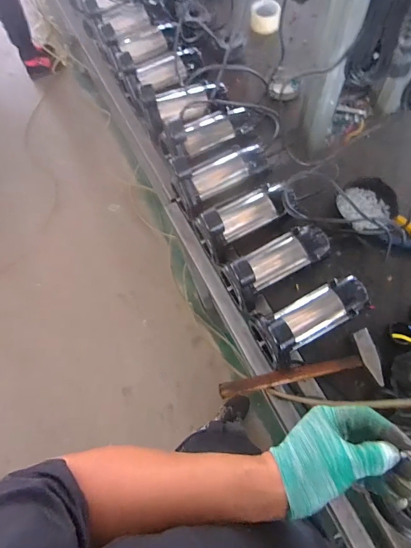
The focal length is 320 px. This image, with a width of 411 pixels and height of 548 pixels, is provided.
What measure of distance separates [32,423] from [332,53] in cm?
163.5

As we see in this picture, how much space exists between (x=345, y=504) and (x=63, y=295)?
1498 millimetres

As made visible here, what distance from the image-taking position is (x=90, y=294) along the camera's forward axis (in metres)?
1.65

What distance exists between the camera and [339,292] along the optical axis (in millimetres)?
631

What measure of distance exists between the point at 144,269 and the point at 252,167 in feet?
3.32

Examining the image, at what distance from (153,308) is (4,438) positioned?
0.81m

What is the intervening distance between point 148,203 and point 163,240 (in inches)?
9.16

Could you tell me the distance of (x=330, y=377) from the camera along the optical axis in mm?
643

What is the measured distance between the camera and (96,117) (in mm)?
1934

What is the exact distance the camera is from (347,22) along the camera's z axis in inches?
21.78

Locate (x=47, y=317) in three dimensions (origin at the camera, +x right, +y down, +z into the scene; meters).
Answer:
(-0.777, 0.219, 1.619)

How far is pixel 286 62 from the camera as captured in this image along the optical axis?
1073 millimetres

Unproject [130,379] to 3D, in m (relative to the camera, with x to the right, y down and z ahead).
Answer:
(-0.338, 0.480, 1.449)

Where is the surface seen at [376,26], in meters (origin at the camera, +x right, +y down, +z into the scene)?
(0.238, -0.343, 0.446)

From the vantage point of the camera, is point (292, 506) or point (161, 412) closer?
point (292, 506)

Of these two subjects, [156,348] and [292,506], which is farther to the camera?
[156,348]

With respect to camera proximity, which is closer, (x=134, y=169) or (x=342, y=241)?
(x=342, y=241)

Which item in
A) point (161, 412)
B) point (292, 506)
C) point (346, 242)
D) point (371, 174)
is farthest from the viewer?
point (161, 412)

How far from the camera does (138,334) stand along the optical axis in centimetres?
153.9

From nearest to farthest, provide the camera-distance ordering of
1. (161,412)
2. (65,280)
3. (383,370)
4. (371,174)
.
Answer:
(383,370), (371,174), (161,412), (65,280)

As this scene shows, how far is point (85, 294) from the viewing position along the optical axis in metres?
1.65

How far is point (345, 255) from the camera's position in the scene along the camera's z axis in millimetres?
741

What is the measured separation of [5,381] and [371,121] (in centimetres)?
175.0
